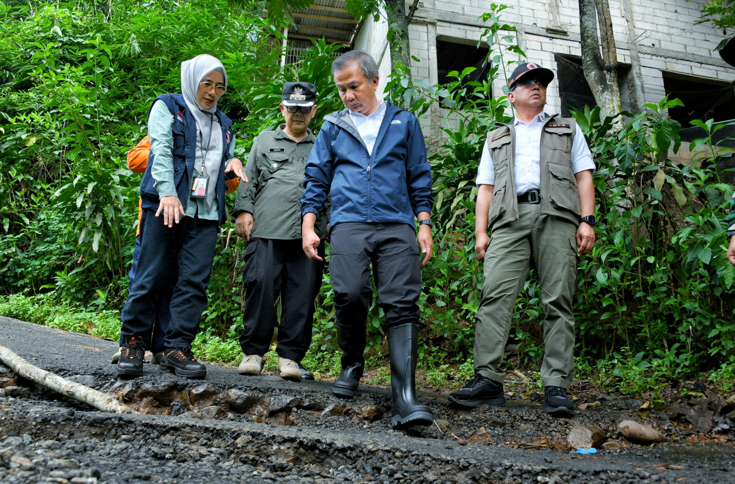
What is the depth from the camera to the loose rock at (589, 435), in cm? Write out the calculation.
Opposite edges: (567, 436), (605, 436)
Real span across the view ~ 17.6 cm
Span in the image = 605 - 567 = 38 px
Focal length ~ 540 px
Depth = focal length * real span / span in the image = 540 * 17.6 / 38 = 250.1 cm
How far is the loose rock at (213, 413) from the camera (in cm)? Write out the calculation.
Opposite edges: (201, 414), (223, 409)
Real span across the view ~ 10.4 cm
Span in the image = sqrt((223 - 201)**2 + (414 - 409)**2) = 23 px
Depth = focal length * real span / span in the image = 540 * 10.4 / 23 = 244.2 cm
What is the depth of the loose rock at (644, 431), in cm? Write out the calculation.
Opposite edges: (619, 424), (663, 439)
Real span across the view ~ 22.5 cm
Span in the image = sqrt((663 - 619)**2 + (439 - 424)**2) = 46 px
Depth = focal length * real span / span in the image = 540 * 22.5 / 46 = 264.1 cm
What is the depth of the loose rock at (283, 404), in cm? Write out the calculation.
Opposite edges: (268, 409), (301, 399)
Real span across the view ~ 17.4 cm
Span in the image = sqrt((301 - 268)**2 + (409 - 399)**2) = 34 px
Depth = focal length * real span / span in the image = 540 * 17.4 / 34 = 276.4 cm
